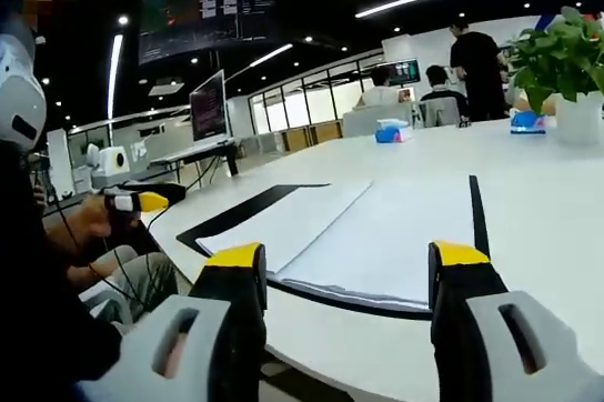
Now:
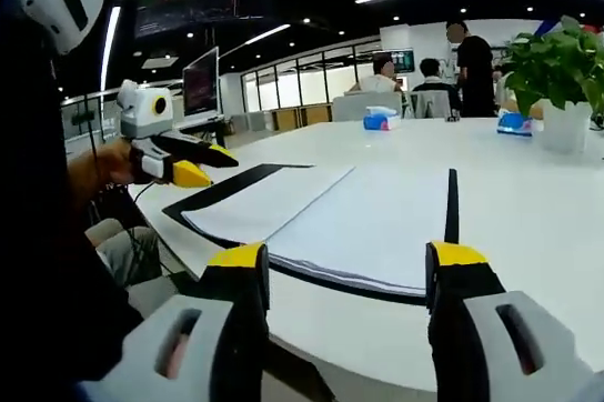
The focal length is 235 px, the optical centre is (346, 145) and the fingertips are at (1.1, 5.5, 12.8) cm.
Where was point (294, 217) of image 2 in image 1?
[316, 238]
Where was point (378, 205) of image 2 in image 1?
[400, 220]
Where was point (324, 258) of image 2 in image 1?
[351, 280]
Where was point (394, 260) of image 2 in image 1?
[416, 277]
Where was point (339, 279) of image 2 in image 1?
[370, 302]
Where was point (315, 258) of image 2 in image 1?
[343, 282]
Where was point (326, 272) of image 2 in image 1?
[356, 296]
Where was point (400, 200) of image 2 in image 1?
[422, 212]
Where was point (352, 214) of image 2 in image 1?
[375, 231]
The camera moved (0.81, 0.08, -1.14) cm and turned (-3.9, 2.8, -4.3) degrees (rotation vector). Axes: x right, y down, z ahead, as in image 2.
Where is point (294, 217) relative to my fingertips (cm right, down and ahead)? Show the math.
Same point in image 1: (316, 238)
Lens distortion: small
With the camera's turn undone = (316, 238) rotated by (3.9, -2.8, 4.3) degrees = (299, 218)
Parallax in x = 299 - 294 = 5 px, too small to triangulate
Estimated depth ≈ 29.5 cm
Right of the camera ≈ -6.8 cm
Down from the camera ≈ 9.4 cm
Offset = (right, down, depth) - fingertips = (-6.8, 9.4, 29.5) - (1.1, 5.5, 12.8) = (-7.9, 3.9, 16.7) cm
Between the fingers? no
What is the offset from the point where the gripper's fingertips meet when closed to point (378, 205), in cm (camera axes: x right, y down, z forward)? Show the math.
Same point in image 1: (400, 220)
Lens distortion: small
With the camera's turn undone = (400, 220) rotated by (3.9, -2.8, 4.3) degrees = (382, 205)
Parallax in x = 382 - 378 = 4 px, too small to triangulate
Estimated depth ≈ 30.5 cm
Right of the camera ≈ 4.3 cm
Down from the camera ≈ 8.0 cm
Offset = (right, down, depth) - fingertips = (4.3, 8.0, 30.5) - (1.1, 5.5, 12.8) = (3.2, 2.5, 17.7) cm
Between the fingers? no
